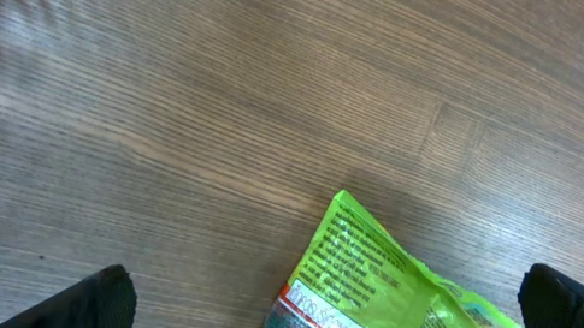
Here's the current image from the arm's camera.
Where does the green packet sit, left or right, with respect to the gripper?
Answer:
right
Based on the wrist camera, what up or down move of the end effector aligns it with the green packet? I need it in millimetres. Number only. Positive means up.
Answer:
-97
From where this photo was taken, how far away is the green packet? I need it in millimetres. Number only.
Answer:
208
